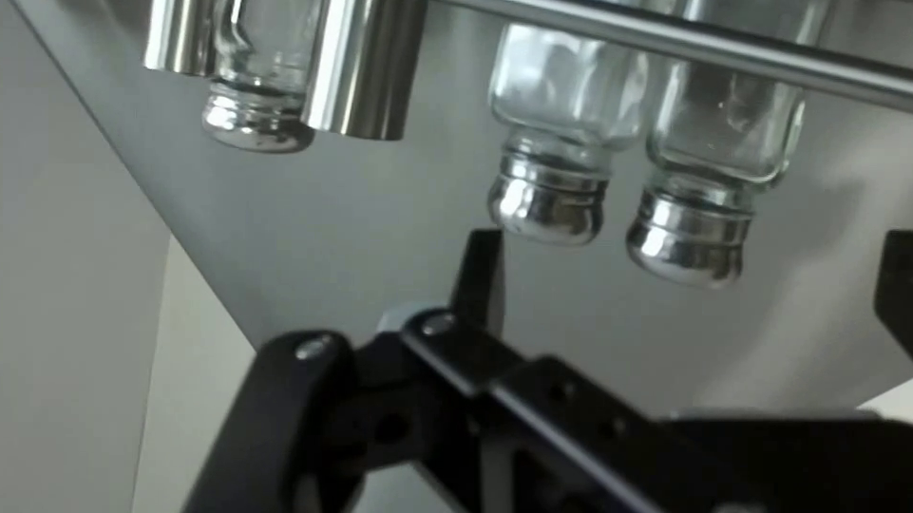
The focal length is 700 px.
1. To pick up the jar lid near (252, 120), how wide is it across? Tell me briefly.
To grasp the jar lid near (252, 120), the gripper must open about 0.020 m.
2. Report the depth value at the silver cap near (683, 236). Tell me briefly.
The silver cap near (683, 236) has a depth from the camera of 0.198 m.
3. Give an estimate of the overall length of the silver cap near (683, 236). Tell me briefly.
Along its longest axis, the silver cap near (683, 236) measures 0.033 m.
4. Edge to edge, how wide is the silver cap near (683, 236)? Tell me briefly.
The width of the silver cap near (683, 236) is 0.023 m.
